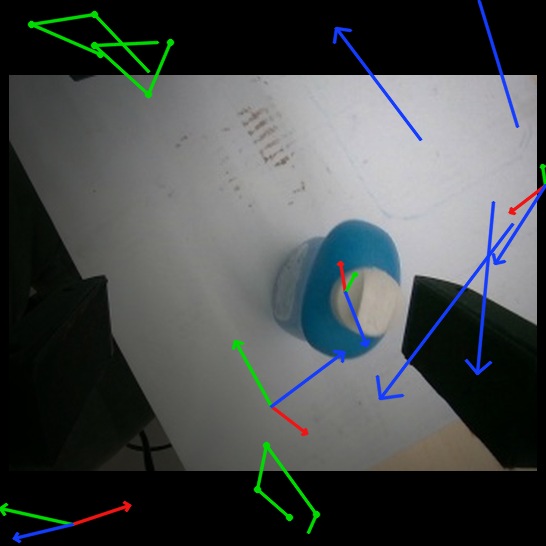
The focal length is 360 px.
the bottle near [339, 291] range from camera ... 17.7 cm
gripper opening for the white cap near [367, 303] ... 3.1 cm
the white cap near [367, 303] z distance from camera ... 16.7 cm
